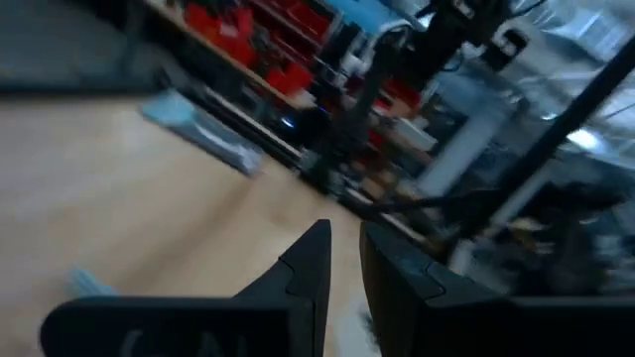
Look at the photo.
Query: which of the spot at (76, 266) and the spot at (119, 245) does the camera see from farther away
Result: spot at (119, 245)
Query: Tell which is farther away: the spot at (269, 202) or the spot at (609, 150).
Result: spot at (609, 150)
Query: How far from the spot at (521, 124) is the spot at (269, 202)? Give it in cm. Number only.
Result: 481.6
Query: Any idea how far the spot at (609, 150) is from the spot at (531, 179)? Give it in cm. Number only.
Result: 465.0
Query: Find the distance between the spot at (531, 179) and the camera. Give it in cm. Number only.
Result: 73.1
Query: Range to the spot at (521, 124)? Give it in cm. Number only.
Result: 436.5
Query: In this picture, how far from the camera is the spot at (187, 59)? Give it in cm. Number only.
Result: 343.9
